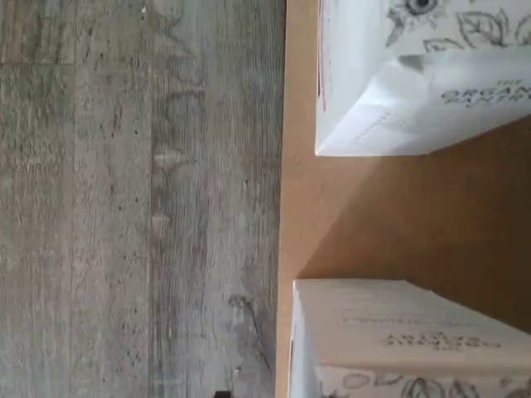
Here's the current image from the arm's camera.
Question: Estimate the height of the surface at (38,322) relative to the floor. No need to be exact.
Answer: It's 0 cm up.

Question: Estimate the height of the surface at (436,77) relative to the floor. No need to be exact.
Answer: It's 25 cm up.

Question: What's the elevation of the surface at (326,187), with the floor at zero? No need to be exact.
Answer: Its height is 7 cm.

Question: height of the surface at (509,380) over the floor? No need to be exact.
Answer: It's 26 cm up.

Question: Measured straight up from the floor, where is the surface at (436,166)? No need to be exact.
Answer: Its height is 8 cm.

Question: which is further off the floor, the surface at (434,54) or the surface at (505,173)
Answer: The surface at (434,54) is higher.

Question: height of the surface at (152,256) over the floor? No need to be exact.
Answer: Its height is 0 cm.

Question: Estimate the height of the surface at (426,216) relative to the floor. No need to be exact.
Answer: It's 8 cm up.

